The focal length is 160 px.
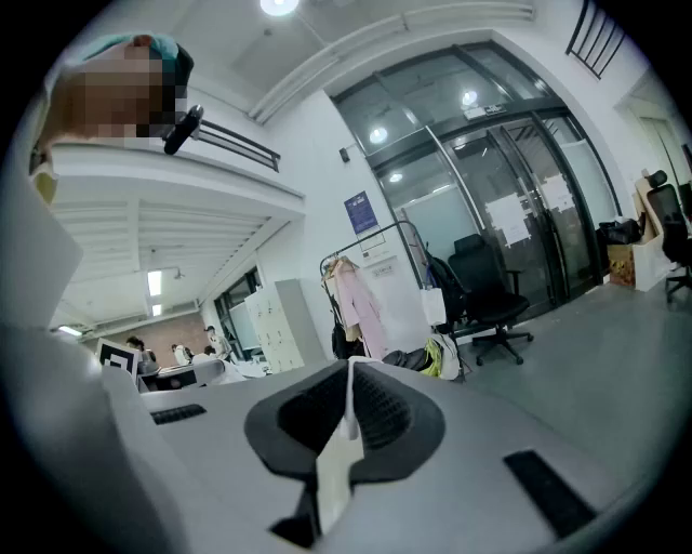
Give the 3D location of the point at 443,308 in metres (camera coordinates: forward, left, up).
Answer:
(1.079, -0.668, -0.213)

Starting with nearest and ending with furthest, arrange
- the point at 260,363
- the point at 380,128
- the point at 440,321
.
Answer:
the point at 440,321, the point at 380,128, the point at 260,363

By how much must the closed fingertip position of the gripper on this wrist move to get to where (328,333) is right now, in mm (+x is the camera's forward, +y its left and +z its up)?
(2168, 327, -732)

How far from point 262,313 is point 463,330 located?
9.022 ft

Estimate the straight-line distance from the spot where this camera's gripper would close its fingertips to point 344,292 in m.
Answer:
1.250

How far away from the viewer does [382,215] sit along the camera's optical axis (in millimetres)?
1745

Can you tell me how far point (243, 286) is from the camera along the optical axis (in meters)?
3.647

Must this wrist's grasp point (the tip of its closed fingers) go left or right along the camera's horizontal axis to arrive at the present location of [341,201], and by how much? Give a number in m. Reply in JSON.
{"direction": "left", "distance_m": 0.121}

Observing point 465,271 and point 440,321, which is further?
point 465,271

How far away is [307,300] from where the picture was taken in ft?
7.744

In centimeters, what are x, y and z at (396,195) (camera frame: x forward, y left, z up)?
(202.7, -60.8, 114.0)

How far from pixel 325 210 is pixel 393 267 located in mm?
1149

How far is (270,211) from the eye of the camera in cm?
181.6

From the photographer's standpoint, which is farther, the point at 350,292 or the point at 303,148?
the point at 303,148

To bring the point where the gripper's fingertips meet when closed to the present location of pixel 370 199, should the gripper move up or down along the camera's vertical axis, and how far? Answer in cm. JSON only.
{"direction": "up", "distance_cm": 97.9}

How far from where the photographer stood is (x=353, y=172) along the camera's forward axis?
181.9 cm

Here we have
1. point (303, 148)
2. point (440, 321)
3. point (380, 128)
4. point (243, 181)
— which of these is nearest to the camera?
point (440, 321)

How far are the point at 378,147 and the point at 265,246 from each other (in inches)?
94.82

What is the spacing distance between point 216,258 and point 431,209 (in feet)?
12.590

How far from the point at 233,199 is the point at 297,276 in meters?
1.362

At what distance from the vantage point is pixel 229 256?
2.976m

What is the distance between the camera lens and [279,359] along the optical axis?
2192 mm

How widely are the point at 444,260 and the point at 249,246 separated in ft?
10.529

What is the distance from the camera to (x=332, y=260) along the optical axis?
64.85 inches

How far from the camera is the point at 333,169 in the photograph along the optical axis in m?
1.922

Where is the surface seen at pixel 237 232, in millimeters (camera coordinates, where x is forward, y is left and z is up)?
(2303, 1868, 776)

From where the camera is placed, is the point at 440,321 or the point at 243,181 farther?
the point at 243,181
